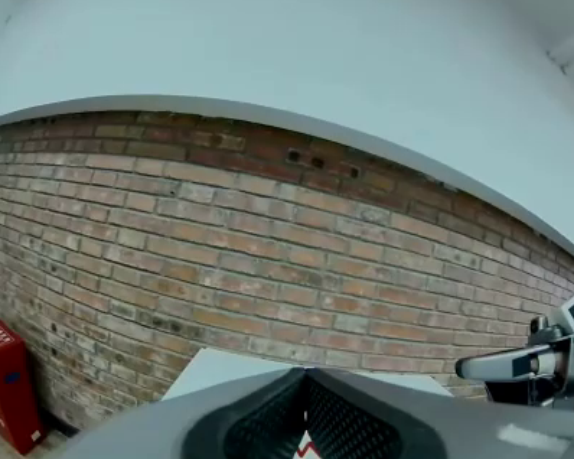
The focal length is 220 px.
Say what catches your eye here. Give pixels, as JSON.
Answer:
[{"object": "red star stick", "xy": [305, 448]}]

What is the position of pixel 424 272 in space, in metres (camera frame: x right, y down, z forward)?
(0.462, 0.131, 0.640)

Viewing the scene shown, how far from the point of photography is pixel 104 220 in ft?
2.059

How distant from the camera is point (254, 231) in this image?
63.7cm

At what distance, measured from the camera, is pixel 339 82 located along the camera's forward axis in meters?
0.546

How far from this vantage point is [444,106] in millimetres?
555

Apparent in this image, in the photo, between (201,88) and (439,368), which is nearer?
(201,88)

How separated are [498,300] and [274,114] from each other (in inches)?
42.14

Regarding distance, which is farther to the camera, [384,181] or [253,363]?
[384,181]

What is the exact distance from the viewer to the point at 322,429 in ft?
0.229

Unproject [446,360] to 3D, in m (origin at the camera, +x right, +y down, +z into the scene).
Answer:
(0.603, 0.472, 0.603)

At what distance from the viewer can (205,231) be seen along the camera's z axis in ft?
2.074

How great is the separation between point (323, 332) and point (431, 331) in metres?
0.401

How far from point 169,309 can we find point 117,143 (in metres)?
0.604

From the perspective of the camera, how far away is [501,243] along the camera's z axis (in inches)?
26.16

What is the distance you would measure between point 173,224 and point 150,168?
0.690 ft

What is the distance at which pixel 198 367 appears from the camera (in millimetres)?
471
